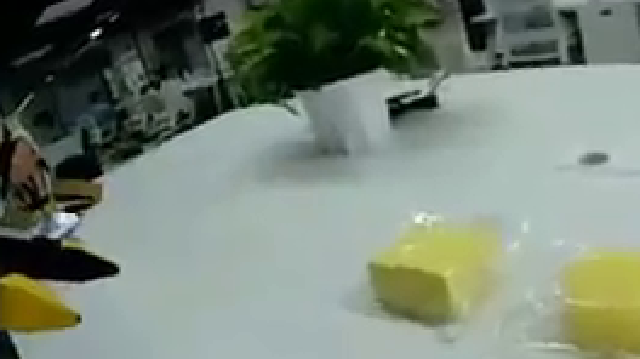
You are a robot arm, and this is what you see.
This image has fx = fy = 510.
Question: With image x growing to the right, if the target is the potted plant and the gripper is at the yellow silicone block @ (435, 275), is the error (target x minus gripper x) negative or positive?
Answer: negative

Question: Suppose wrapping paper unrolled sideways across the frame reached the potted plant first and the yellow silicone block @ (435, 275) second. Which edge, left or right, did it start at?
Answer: left

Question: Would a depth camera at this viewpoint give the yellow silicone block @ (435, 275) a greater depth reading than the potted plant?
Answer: no

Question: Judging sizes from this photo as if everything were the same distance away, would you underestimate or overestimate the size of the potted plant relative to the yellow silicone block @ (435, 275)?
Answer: underestimate

